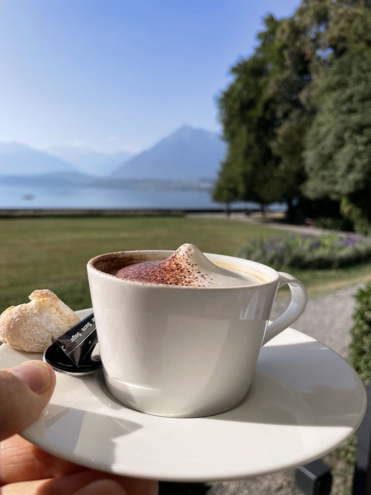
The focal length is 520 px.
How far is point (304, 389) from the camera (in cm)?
25.2
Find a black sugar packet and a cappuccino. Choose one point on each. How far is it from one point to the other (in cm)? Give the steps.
Black sugar packet: at (75, 349), depth ≈ 27.0 cm
Cappuccino: at (181, 271), depth ≈ 25.1 cm
Offset in the image plane ≈ 6.9 cm
Depth offset = 27.0 − 25.1 = 1.9 cm
Total distance = √(offset in the image plane² + depth offset²) = √(6.9² + 1.9²) = 7.2 cm
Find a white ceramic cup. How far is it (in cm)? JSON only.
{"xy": [185, 335], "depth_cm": 22.6}
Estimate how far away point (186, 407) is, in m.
0.24
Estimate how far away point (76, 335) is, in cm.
27.7
